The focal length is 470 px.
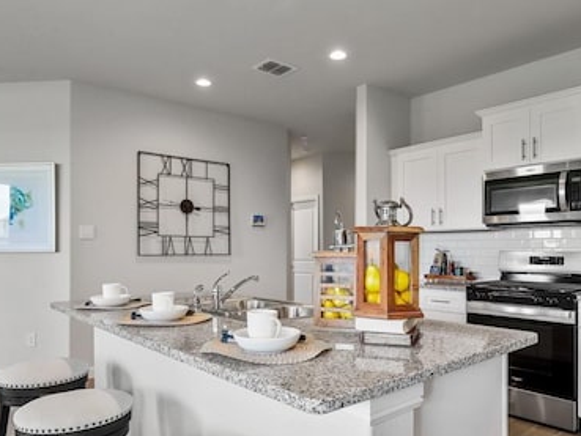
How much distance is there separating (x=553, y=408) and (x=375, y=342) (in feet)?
7.79

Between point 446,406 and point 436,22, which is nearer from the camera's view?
point 446,406

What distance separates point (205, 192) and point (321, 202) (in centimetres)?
300

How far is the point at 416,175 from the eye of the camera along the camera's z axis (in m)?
4.27

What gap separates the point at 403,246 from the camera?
1.39 metres

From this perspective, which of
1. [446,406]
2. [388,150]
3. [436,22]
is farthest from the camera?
[388,150]

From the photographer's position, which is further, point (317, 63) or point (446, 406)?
point (317, 63)

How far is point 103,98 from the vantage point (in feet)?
14.9

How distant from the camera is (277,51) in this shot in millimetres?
3689

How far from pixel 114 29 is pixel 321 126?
3.05 metres

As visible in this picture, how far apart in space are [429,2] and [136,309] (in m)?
2.46

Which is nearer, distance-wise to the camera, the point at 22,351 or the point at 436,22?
the point at 436,22

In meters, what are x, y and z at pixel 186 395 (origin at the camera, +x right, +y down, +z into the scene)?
(-0.40, 0.70, 1.82)

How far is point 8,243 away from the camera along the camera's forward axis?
432cm

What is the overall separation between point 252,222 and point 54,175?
209 centimetres

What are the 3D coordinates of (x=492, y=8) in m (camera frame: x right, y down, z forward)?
(1.28, -1.32, 3.00)

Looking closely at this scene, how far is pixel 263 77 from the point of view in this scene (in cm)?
424

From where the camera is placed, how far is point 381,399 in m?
1.06

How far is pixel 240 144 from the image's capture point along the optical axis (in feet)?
17.9

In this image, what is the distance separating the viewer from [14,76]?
13.9ft

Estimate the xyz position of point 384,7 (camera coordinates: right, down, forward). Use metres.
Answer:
(0.60, -1.32, 3.00)

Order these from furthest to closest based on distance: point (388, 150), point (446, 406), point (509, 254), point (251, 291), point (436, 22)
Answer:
point (251, 291)
point (388, 150)
point (509, 254)
point (436, 22)
point (446, 406)

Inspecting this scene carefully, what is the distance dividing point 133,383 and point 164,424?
36cm
